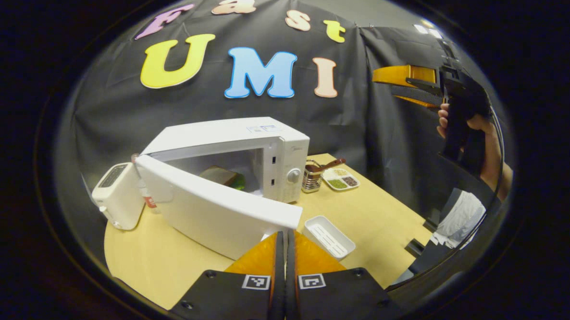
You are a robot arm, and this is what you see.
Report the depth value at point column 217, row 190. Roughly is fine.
I'd estimate 0.17 meters.

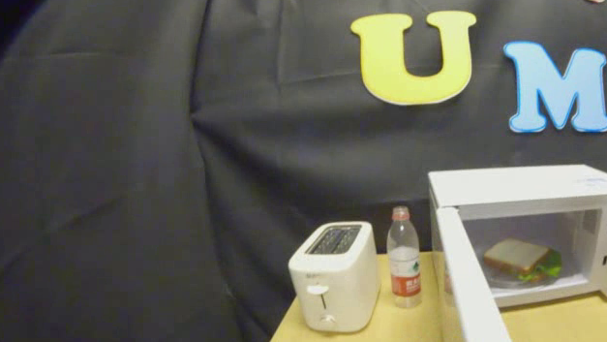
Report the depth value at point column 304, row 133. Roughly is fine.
I'd estimate 0.85 meters.

